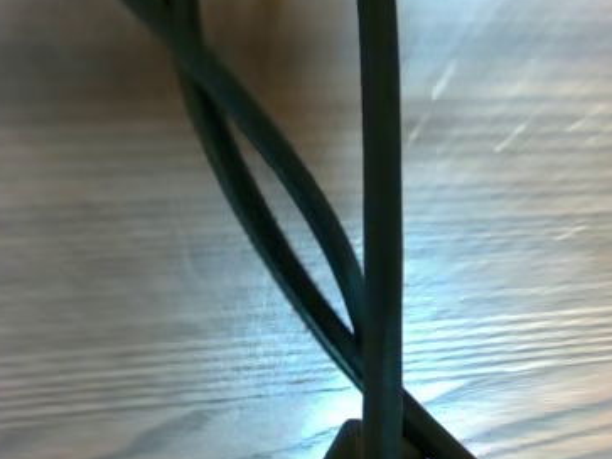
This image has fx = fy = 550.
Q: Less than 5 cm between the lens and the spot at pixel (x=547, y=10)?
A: No.
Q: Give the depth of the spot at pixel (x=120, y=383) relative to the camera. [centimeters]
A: The depth is 14 cm.
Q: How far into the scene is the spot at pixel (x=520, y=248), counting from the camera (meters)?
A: Depth: 0.13 m.
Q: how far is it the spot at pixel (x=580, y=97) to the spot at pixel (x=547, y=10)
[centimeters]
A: Roughly 2 cm.
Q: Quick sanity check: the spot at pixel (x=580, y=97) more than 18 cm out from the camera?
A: No.
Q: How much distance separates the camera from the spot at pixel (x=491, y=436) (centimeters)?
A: 15 cm from the camera.
